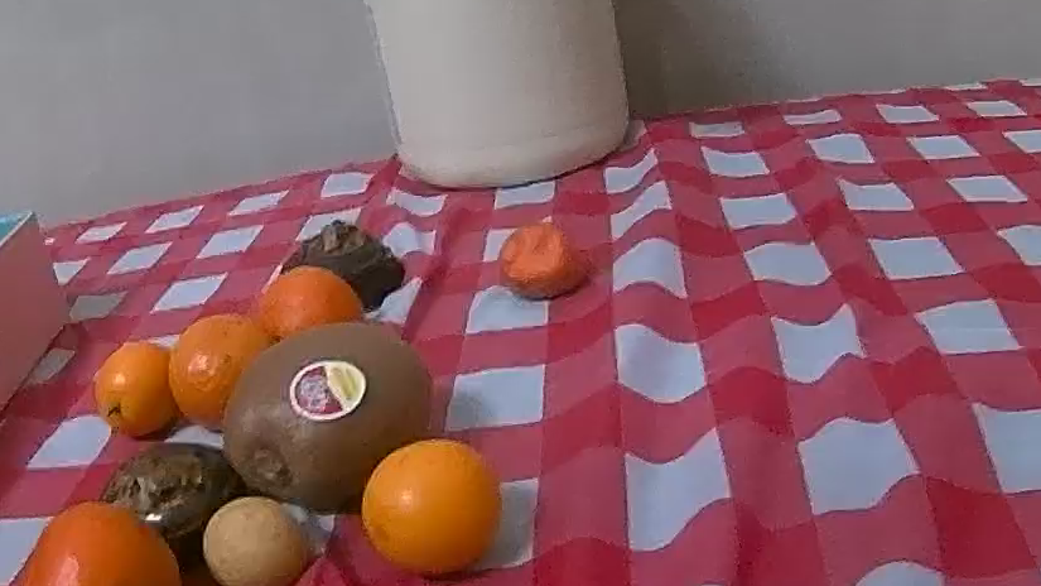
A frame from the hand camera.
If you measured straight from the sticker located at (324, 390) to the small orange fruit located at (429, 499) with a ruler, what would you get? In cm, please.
That's roughly 4 cm.
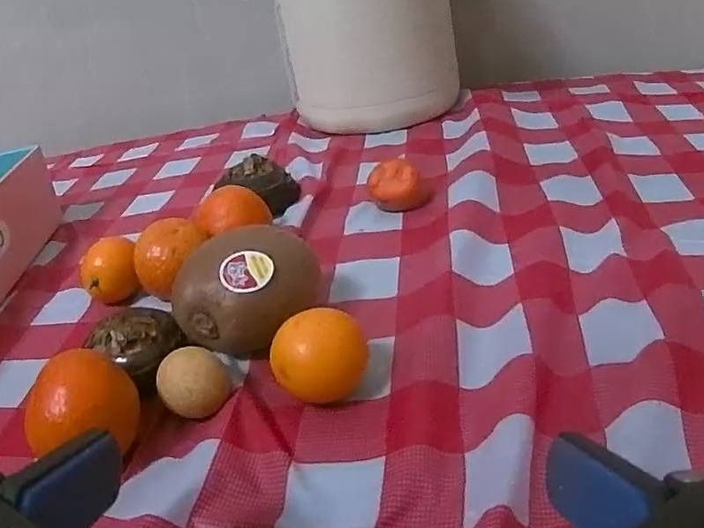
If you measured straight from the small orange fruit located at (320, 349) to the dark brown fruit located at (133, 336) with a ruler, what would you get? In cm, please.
That's roughly 7 cm.
